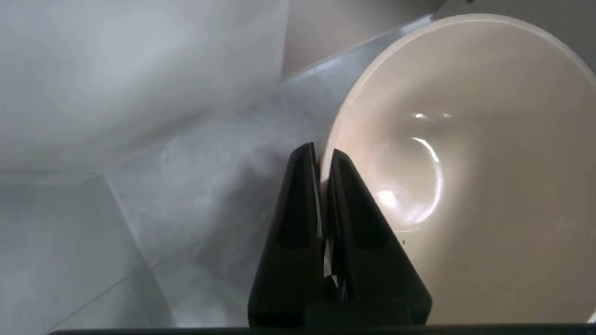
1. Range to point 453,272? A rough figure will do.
6 inches
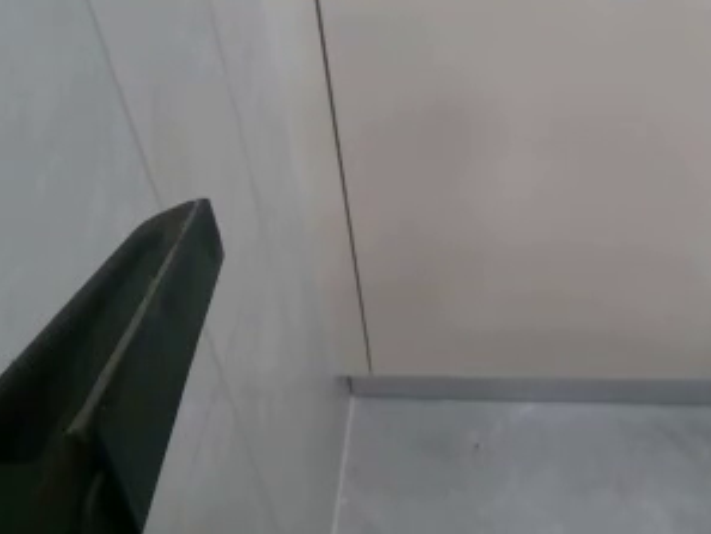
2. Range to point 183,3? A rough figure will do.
15 inches
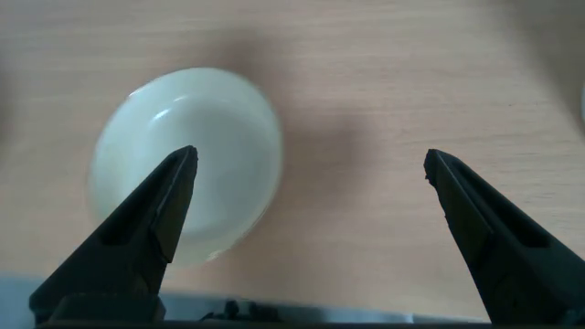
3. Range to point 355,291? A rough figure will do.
8 inches
